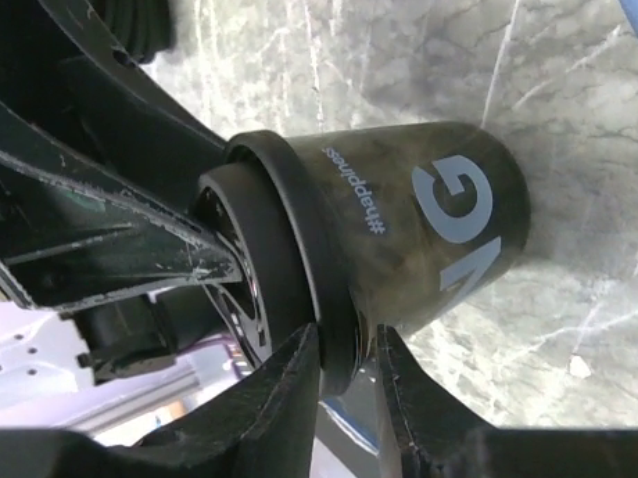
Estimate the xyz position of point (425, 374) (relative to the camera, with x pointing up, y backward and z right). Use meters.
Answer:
(-0.026, -0.104, 0.021)

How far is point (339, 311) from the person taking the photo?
14.5cm

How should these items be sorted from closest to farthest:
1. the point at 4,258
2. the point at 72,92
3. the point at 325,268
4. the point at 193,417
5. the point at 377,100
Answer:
the point at 193,417
the point at 325,268
the point at 4,258
the point at 72,92
the point at 377,100

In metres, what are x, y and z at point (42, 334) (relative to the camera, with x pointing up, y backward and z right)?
(-0.082, -0.480, -0.235)

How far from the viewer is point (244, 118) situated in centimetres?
40.9

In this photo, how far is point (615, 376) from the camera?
0.614 feet

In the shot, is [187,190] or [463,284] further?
[187,190]

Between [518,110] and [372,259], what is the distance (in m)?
0.088

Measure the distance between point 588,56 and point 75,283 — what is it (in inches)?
7.46

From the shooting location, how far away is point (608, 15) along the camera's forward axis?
0.155 meters

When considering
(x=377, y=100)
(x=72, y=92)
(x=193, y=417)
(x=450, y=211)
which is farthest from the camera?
(x=377, y=100)

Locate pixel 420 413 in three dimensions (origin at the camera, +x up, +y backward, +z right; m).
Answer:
(-0.028, -0.084, 0.016)

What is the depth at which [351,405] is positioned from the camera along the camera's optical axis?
0.394 metres

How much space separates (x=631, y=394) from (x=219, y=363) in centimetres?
60.0

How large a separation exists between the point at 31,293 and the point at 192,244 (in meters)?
0.063

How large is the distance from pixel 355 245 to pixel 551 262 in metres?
0.092

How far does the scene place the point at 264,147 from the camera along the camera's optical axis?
15.7 centimetres

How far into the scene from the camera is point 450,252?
0.167 meters

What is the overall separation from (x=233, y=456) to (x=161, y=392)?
0.863m

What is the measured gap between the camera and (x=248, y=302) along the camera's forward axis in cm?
18.2

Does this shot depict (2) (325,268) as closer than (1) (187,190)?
Yes

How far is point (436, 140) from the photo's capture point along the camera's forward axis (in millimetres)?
185
